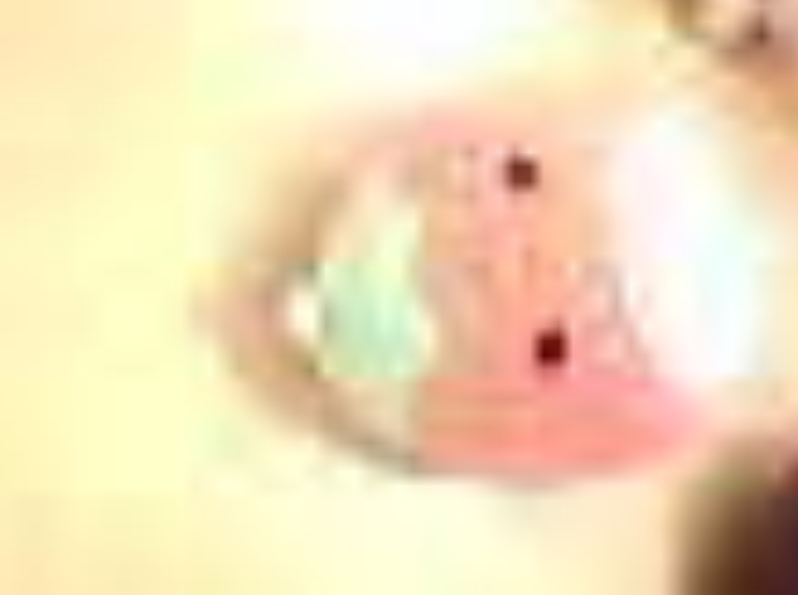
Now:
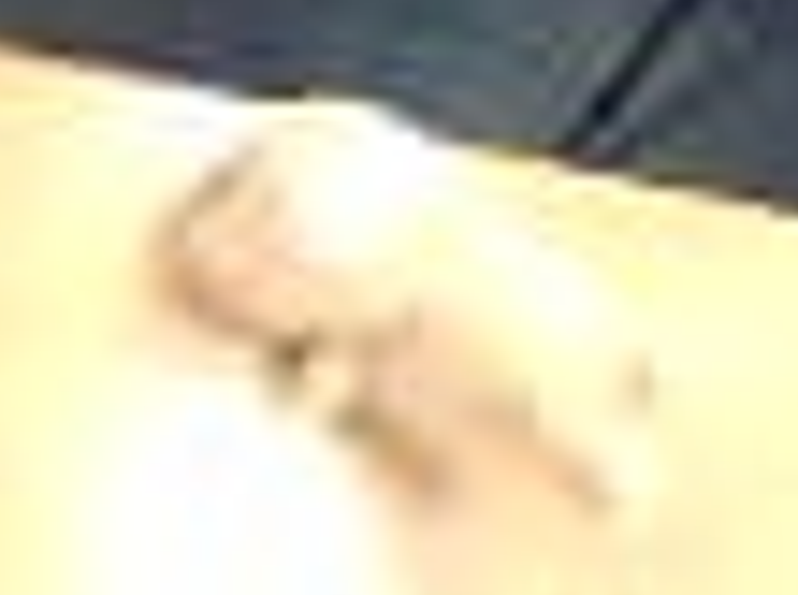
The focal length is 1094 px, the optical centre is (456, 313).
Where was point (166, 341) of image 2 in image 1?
out of view
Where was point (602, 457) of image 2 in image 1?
out of view
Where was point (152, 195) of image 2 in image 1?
out of view
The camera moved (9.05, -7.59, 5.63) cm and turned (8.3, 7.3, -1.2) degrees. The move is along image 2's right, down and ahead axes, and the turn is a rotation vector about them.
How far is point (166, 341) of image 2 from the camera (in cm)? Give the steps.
In image 1: out of view, so can't triangulate
Depth by eye ≈ 33.0 cm
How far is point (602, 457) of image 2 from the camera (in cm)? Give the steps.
In image 1: out of view, so can't triangulate
Depth by eye ≈ 32.0 cm
